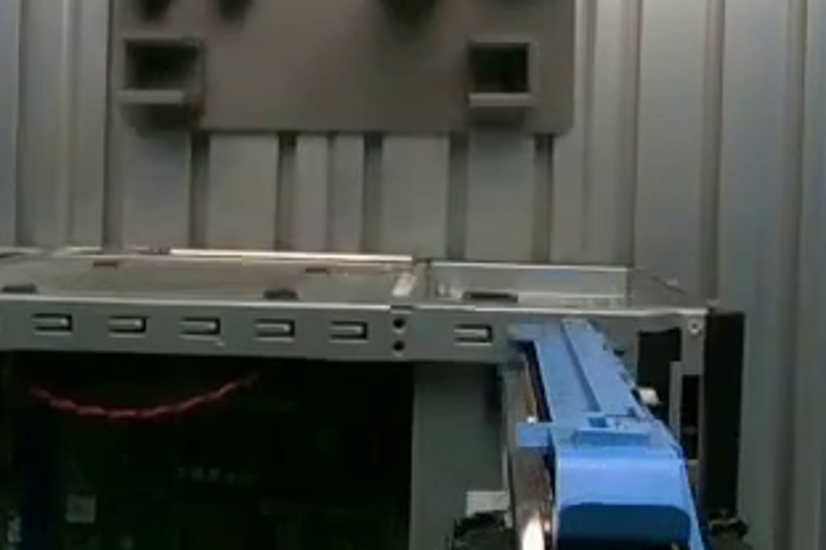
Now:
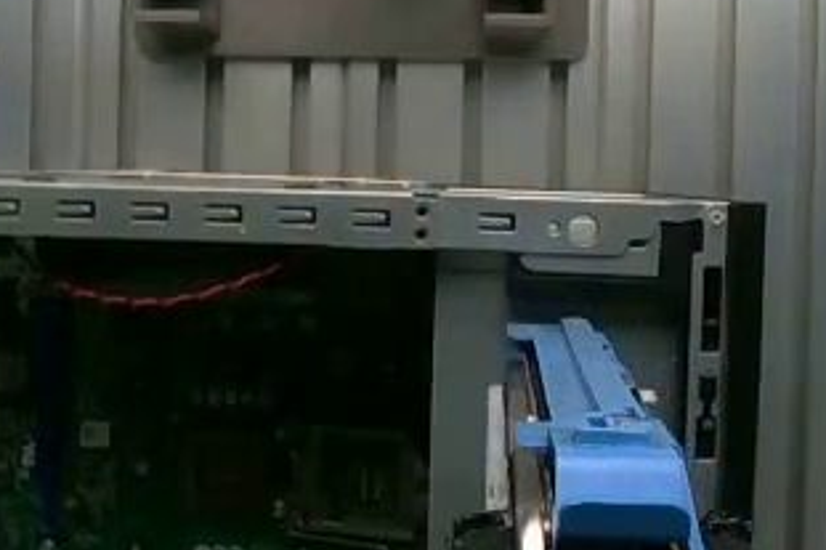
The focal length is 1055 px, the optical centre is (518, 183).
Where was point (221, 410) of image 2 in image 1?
[207, 485]
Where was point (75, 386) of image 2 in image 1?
[61, 462]
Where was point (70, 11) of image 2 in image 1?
[55, 85]
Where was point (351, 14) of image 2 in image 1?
[336, 88]
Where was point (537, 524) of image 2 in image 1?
on the gripper
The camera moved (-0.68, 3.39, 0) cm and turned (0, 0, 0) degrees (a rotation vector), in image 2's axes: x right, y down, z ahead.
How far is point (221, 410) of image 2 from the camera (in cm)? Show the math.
In image 1: (207, 485)
Lens distortion: small
Corrected for the turn = (207, 485) rotated by (0, 0, 0) degrees = (207, 485)
Shift in y = 485 - 410 = 75 px
Pixels from centre = 485 - 183 = 302 px
Depth = (focal length · move down - pixels from centre · move ahead) / shift = (1055 · 3.39 - 302 · 0) / 75 = (3576.45 - 0) / 75 = 3576.45 / 75 = 47.7 cm
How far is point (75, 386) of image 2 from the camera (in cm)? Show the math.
In image 1: (61, 462)
Lens distortion: small
Corrected for the turn = (61, 462) rotated by (0, 0, 0) degrees = (61, 462)
Shift in y = 462 - 386 = 76 px
Pixels from centre = 462 - 183 = 279 px
Depth = (focal length · move down - pixels from centre · move ahead) / shift = (1055 · 3.39 - 279 · 0) / 76 = (3576.45 - 0) / 76 = 3576.45 / 76 = 47.1 cm
